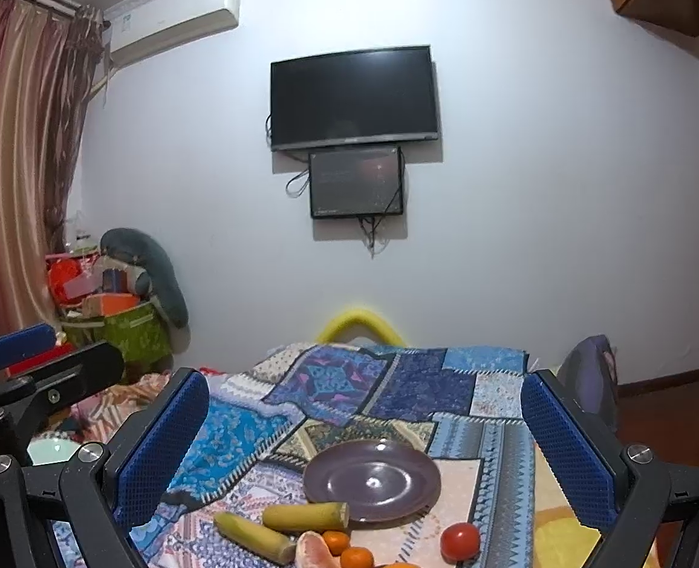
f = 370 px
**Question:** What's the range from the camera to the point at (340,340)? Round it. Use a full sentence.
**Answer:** Along the camera's viewing axis, the point at (340,340) is 6 ft out.

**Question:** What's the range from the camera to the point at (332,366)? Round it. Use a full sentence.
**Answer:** Along the camera's viewing axis, the point at (332,366) is 3 ft out.

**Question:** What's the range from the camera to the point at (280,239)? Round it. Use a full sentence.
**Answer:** Along the camera's viewing axis, the point at (280,239) is 5 ft out.

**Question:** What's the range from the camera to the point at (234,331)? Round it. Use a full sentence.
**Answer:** Along the camera's viewing axis, the point at (234,331) is 6 ft out.

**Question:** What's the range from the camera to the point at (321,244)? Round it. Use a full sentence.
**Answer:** Along the camera's viewing axis, the point at (321,244) is 5 ft out.

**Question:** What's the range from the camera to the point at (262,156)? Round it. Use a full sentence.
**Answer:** Along the camera's viewing axis, the point at (262,156) is 5 ft out.

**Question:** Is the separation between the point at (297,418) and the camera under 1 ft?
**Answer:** Nope

